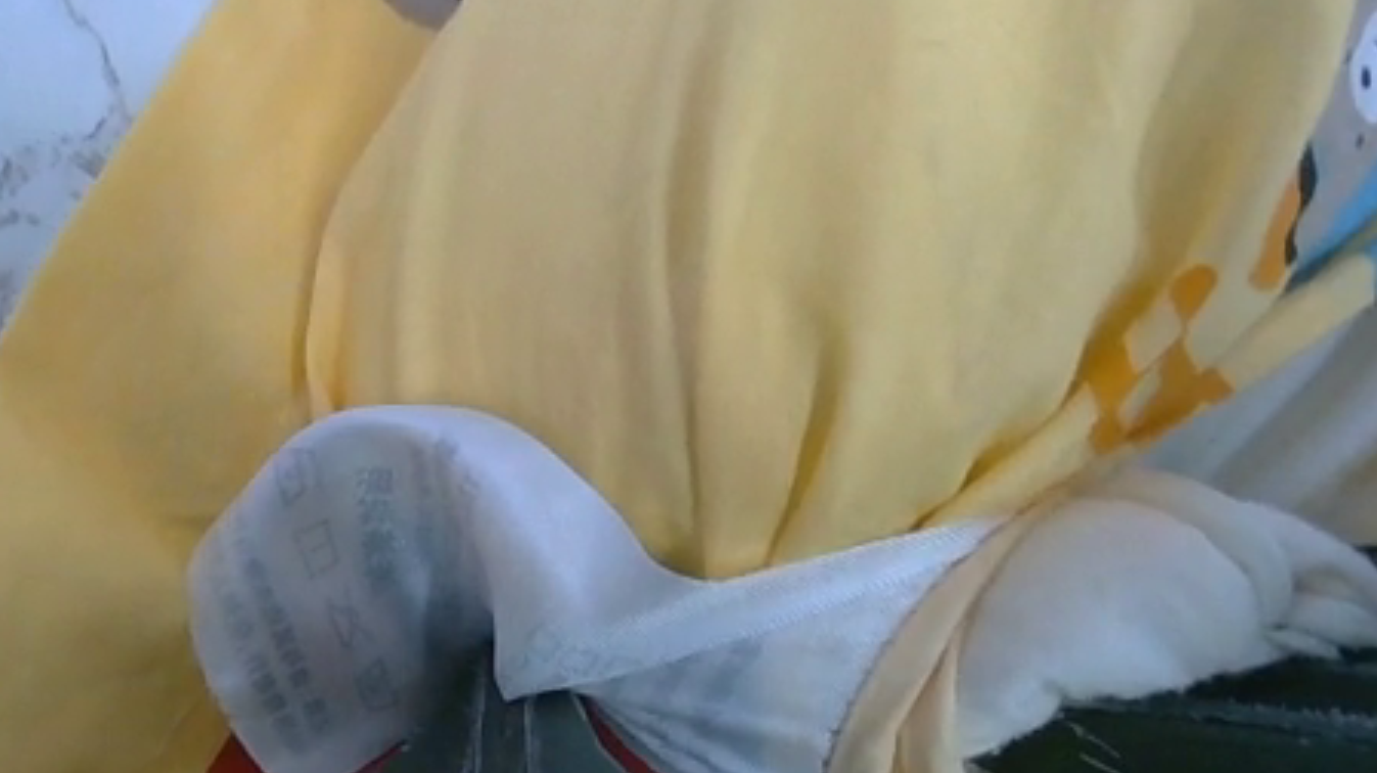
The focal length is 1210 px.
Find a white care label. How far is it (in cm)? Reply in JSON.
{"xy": [409, 541], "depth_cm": 11.8}
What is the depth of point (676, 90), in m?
0.110
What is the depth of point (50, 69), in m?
0.138
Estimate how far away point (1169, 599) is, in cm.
10.7
